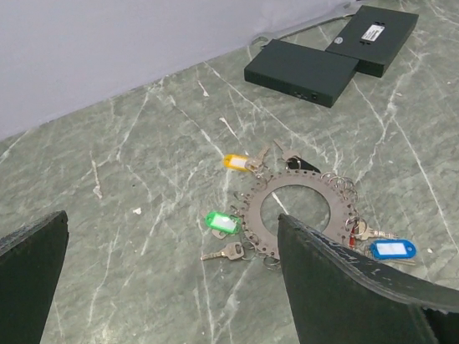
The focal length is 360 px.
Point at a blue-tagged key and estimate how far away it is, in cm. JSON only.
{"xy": [387, 248], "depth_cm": 41.1}
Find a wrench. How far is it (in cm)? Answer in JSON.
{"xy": [343, 12], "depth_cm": 70.4}
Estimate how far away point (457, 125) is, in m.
0.501
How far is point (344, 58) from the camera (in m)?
0.589
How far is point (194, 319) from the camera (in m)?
0.407
